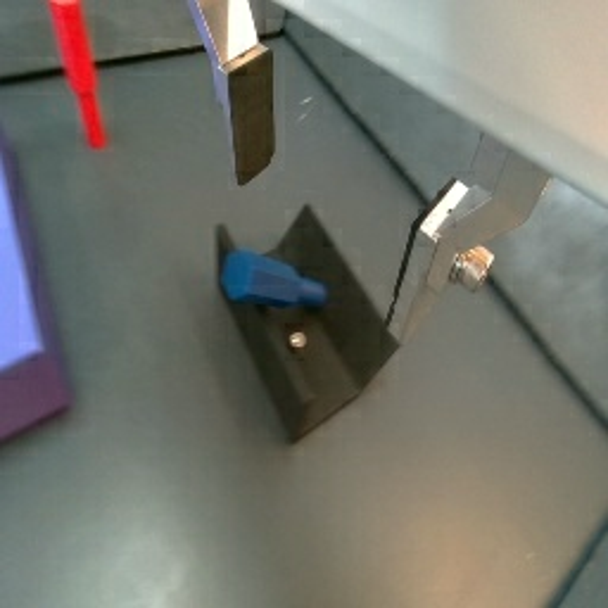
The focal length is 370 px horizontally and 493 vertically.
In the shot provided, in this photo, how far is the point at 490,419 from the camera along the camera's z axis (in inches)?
11.38

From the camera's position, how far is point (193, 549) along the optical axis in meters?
0.22

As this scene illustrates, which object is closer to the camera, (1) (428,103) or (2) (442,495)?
(2) (442,495)

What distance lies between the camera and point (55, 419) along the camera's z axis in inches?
9.35

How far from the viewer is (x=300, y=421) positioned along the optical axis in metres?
0.23

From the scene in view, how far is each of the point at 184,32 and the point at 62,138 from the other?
186 mm

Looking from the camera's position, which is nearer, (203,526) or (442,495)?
(203,526)

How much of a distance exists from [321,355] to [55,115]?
32.9cm

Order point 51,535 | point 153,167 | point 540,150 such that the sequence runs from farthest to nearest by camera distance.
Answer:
point 153,167
point 51,535
point 540,150

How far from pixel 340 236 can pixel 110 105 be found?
0.27 m

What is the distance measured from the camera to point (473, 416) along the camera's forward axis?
0.29m

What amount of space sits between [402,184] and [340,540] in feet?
0.96

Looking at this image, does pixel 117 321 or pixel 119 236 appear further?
pixel 119 236

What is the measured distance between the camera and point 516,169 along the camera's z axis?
0.08m

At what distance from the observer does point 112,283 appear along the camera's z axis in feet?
0.96

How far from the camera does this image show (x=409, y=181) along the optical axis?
40.9 centimetres

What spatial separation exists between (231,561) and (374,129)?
1.211 feet

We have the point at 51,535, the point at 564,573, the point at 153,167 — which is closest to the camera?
the point at 51,535

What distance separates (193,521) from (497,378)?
251 millimetres

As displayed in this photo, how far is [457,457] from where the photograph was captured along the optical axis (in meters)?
0.27

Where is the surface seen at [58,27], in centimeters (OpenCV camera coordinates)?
(-19.0, -16.7, 29.3)

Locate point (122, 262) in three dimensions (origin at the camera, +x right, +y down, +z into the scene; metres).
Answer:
(-0.143, -0.027, 0.303)

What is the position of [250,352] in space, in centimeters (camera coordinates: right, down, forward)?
(-3.5, 2.6, 28.0)
